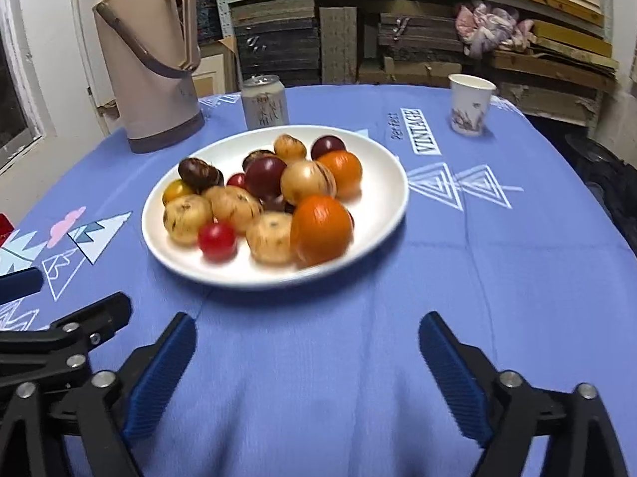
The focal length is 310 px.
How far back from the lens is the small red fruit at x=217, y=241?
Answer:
242 mm.
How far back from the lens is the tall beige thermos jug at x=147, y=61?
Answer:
374 mm.
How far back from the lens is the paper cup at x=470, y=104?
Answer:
373 mm.
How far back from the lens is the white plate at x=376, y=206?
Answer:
283 mm.
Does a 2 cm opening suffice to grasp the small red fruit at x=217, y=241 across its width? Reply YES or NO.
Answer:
NO.
